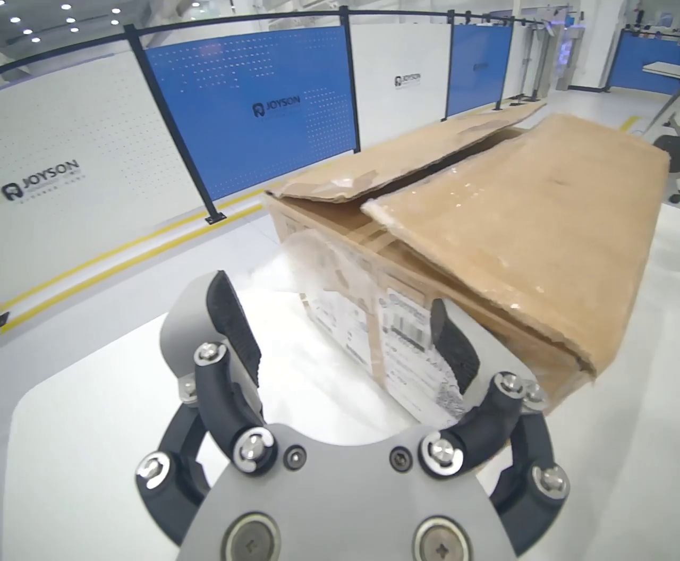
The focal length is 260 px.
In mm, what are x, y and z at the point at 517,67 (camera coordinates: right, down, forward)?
(2521, -3166, 3486)

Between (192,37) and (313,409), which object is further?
(192,37)

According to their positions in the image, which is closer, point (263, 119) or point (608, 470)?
point (608, 470)

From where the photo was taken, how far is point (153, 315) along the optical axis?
1.25 metres

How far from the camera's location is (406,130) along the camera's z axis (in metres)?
2.79

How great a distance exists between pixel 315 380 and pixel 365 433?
2.79 inches

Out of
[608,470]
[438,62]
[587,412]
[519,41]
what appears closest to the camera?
[608,470]

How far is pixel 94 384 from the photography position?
28.5 cm

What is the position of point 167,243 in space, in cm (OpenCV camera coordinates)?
(-124.3, -25.9, 171.2)

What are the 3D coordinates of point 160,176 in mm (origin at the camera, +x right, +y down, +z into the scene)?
(-1233, -693, 1617)

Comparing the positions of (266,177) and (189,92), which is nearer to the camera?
(189,92)

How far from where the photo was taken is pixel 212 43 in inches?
57.25

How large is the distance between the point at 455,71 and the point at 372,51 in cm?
131.5

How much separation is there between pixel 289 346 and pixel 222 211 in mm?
2048

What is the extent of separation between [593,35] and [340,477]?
7334 millimetres

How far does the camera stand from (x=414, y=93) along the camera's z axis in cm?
260.5

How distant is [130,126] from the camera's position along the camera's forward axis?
1.41m

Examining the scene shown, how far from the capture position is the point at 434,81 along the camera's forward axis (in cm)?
268.3

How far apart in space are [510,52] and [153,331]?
16.494 ft

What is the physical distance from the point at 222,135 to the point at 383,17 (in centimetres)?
170.6

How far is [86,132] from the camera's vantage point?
1.29 metres

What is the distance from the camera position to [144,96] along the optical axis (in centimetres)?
138.3

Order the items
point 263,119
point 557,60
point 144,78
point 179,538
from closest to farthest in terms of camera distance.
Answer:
point 179,538, point 144,78, point 263,119, point 557,60
